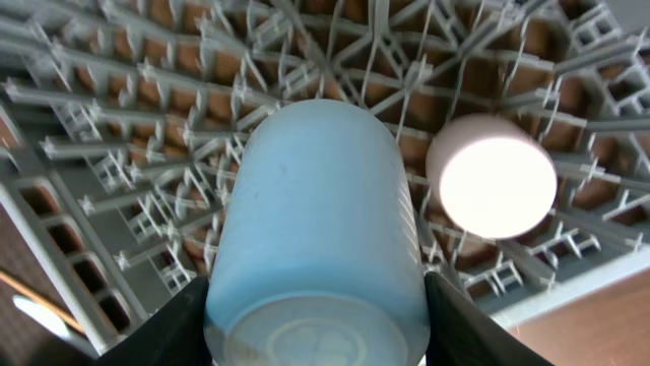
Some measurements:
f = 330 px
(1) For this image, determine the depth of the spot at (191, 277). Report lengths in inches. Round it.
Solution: approx. 13 inches
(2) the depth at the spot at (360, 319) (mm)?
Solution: approx. 79 millimeters
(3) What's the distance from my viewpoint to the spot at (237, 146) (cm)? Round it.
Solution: approx. 32 centimeters
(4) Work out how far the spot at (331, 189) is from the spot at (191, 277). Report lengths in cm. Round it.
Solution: approx. 30 centimeters
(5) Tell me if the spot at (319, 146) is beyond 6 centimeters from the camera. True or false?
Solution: true
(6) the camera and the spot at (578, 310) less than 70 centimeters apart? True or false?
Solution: true
